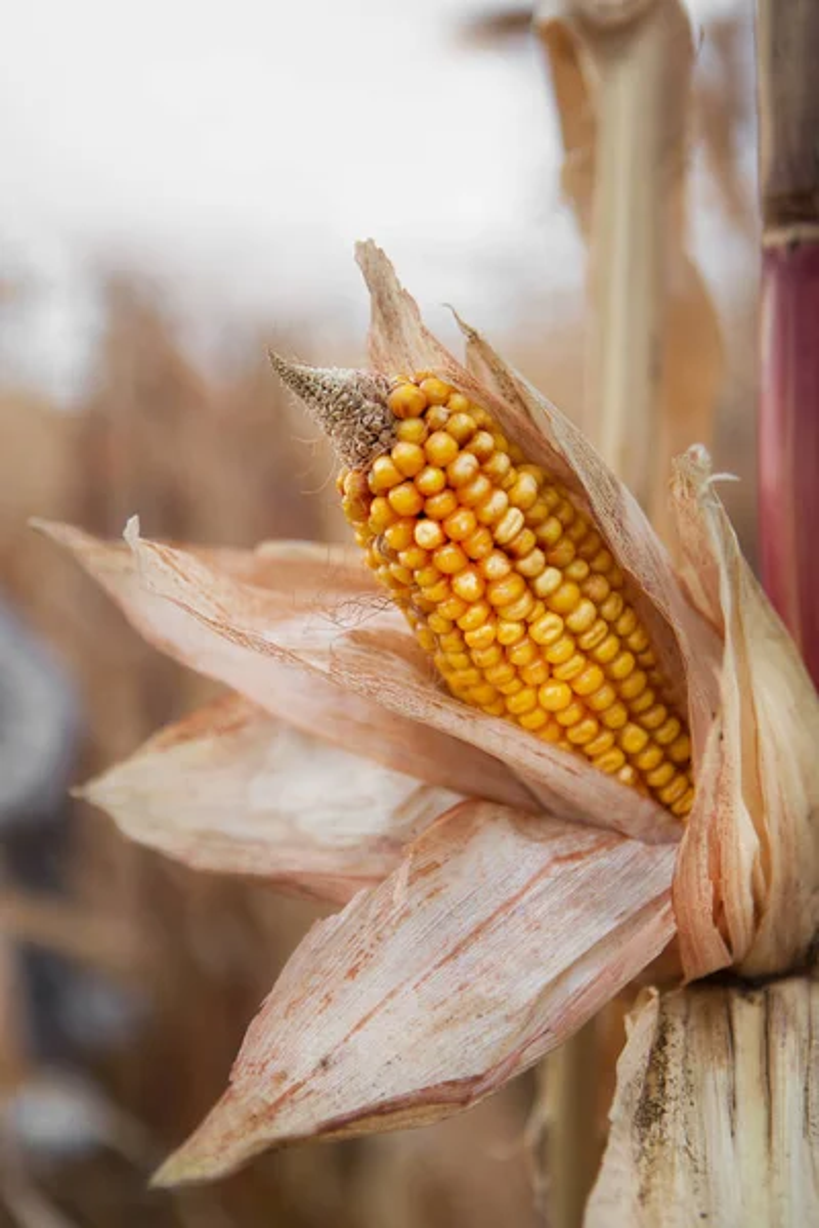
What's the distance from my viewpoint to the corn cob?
Around 36.6 cm

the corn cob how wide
Around 5.1 cm

